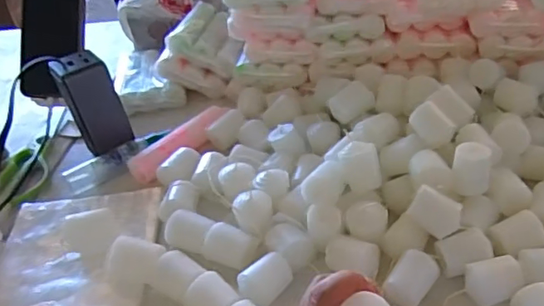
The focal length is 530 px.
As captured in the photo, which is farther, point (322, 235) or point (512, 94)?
point (512, 94)

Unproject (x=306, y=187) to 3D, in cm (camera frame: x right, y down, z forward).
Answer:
(3.7, 3.4, 52.8)

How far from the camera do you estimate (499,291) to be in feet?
1.385

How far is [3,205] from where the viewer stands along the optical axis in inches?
25.68

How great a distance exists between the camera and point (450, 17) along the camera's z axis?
2.063 feet

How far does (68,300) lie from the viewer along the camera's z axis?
0.528 meters

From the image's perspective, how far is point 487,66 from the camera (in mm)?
600

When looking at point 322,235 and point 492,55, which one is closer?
point 322,235

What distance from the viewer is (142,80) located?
0.807 metres

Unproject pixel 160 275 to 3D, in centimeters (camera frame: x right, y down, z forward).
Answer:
(-9.8, 11.2, 50.2)

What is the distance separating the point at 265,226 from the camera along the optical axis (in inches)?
20.95

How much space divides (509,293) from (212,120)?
1.441 ft

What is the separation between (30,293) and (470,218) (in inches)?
16.98

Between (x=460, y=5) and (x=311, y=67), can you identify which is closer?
(x=460, y=5)

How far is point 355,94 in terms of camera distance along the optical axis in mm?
629

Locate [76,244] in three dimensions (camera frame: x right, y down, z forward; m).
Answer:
(-0.192, 0.092, 0.567)

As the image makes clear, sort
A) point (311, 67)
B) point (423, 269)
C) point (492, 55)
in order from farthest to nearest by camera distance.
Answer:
point (311, 67), point (492, 55), point (423, 269)

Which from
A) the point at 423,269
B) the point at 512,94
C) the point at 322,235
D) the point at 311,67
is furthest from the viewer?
the point at 311,67

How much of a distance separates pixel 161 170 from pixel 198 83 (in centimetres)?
18.3

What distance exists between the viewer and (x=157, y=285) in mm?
510

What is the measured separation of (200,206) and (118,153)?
0.138 m

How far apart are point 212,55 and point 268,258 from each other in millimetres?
371

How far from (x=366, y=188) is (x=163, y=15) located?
0.545 m
